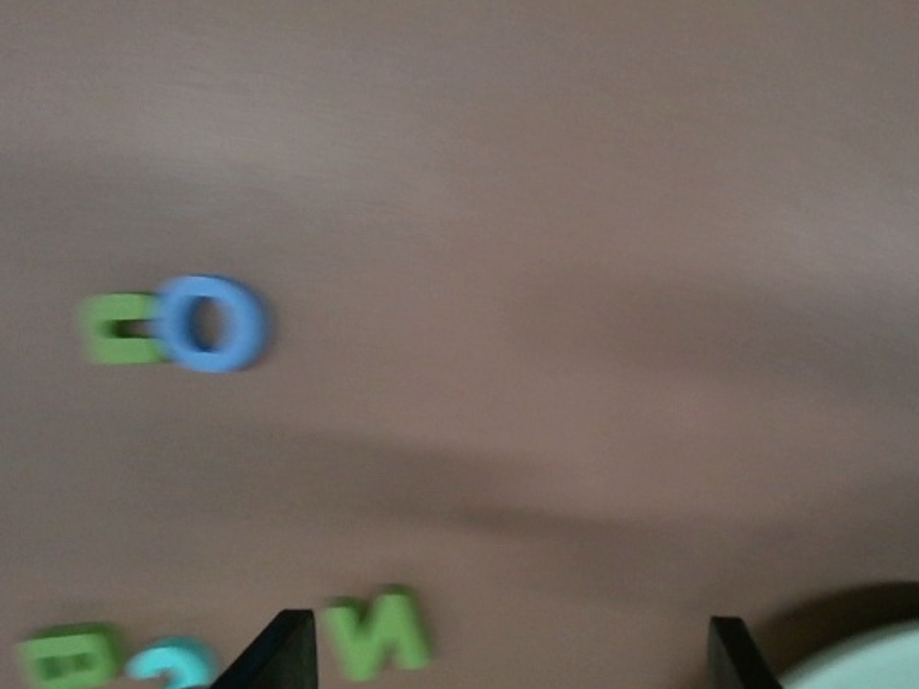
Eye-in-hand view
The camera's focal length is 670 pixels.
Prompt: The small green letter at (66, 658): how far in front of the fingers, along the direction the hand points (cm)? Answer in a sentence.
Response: Counting only the direction the gripper points, the small green letter at (66, 658) is ahead of the jaw tips by 7.3 cm.

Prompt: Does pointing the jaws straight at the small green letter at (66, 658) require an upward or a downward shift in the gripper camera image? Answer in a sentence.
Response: In the wrist camera image, pointing straight at the small green letter at (66, 658) requires the gripper to move down.

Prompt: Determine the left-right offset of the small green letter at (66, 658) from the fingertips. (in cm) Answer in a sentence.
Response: The lateral offset of the small green letter at (66, 658) from the gripper fingertips is 16.9 cm to the left.

